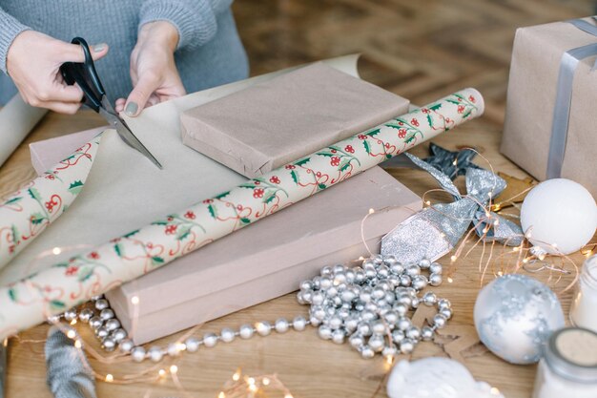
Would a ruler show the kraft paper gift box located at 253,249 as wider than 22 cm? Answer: Yes
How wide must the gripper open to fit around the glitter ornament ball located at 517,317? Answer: 7.5 cm
